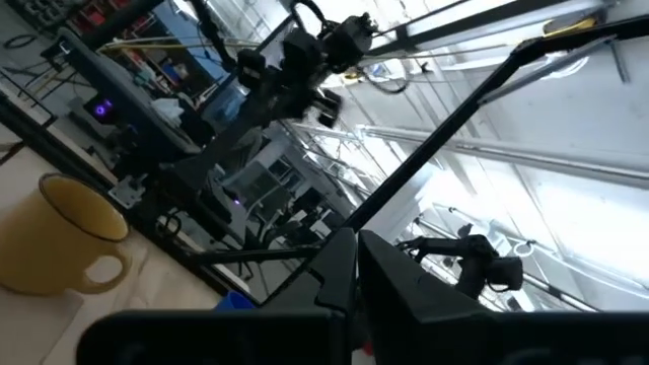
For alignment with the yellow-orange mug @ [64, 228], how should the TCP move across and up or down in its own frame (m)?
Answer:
0.258 metres left and 0.087 metres down
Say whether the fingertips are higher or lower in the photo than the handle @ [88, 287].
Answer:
higher
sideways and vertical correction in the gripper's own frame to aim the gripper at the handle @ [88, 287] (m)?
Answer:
0.262 metres left and 0.162 metres down
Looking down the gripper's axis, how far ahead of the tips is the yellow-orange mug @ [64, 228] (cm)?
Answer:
~17.6 centimetres
